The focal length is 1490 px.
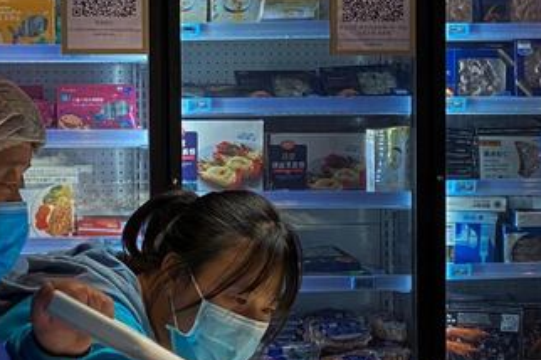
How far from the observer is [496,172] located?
520 cm

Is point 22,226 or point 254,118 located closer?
point 22,226

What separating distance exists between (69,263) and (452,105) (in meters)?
2.85

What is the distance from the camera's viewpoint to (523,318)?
5302 mm

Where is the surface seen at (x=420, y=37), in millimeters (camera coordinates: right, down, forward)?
(494, -466, 4936)

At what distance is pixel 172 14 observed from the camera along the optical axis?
15.8ft

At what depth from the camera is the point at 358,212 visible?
5298 mm

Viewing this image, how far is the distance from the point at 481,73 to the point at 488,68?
29 millimetres

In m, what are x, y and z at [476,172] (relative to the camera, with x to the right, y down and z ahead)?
(0.71, -0.03, 5.19)

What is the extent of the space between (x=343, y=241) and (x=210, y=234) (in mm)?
2863

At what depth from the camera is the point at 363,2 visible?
194 inches

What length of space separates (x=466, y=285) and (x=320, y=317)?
582 millimetres

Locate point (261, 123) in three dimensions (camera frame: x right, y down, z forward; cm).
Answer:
(-3, -20, 522)

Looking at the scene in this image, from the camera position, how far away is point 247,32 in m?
4.89

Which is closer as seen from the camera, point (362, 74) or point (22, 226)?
point (22, 226)

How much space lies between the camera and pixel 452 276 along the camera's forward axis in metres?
5.06

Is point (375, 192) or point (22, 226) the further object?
point (375, 192)

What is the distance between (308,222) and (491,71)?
84 centimetres

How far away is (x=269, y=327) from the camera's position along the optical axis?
104 inches

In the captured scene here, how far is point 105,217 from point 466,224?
1279 millimetres

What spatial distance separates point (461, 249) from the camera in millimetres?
5324
